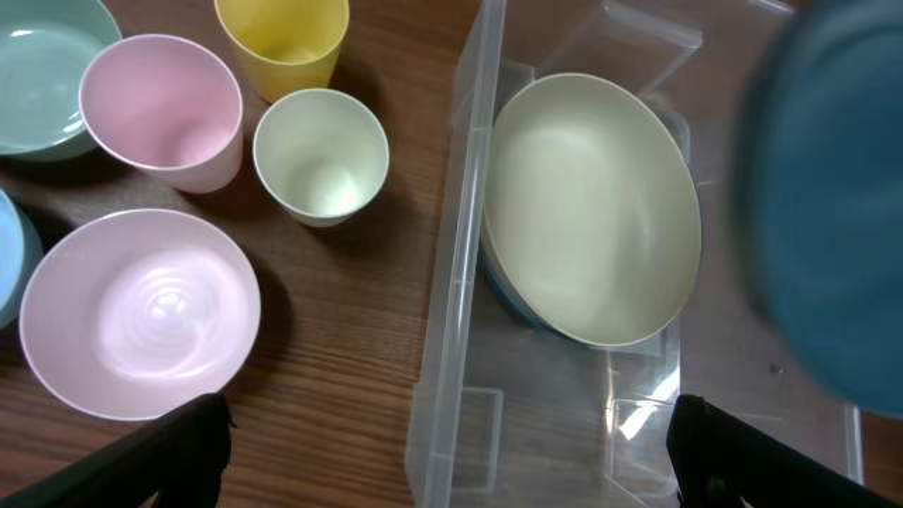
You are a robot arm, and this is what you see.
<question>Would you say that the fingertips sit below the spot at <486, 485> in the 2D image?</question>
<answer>Nope.</answer>
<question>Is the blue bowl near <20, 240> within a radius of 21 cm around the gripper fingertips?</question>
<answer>nope</answer>
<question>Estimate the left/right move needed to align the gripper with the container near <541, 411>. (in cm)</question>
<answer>To line the gripper up with the container near <541, 411>, it needs to move 7.0 cm to the right.</answer>
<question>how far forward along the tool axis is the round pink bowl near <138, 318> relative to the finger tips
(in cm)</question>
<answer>Moving straight along its axis, the tool tip reaches the level of the round pink bowl near <138, 318> after 17.3 cm.</answer>
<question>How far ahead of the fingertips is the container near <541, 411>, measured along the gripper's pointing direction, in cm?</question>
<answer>Ignoring sideways offset, the container near <541, 411> is ahead of the fingertips along the gripper's axis by 20.3 cm.</answer>
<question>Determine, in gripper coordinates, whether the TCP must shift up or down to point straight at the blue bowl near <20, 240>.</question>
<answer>In the gripper frame, pointing straight at the blue bowl near <20, 240> requires the gripper to move down.</answer>
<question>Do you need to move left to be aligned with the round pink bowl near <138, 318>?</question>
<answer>yep</answer>
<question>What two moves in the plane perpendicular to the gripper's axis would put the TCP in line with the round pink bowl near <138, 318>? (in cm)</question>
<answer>The sideways and vertical offset from the gripper's axis to the round pink bowl near <138, 318> is 20.2 cm to the left and 9.3 cm down.</answer>
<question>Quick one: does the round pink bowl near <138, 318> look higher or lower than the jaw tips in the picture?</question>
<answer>In the picture, the round pink bowl near <138, 318> appears higher than the jaw tips.</answer>
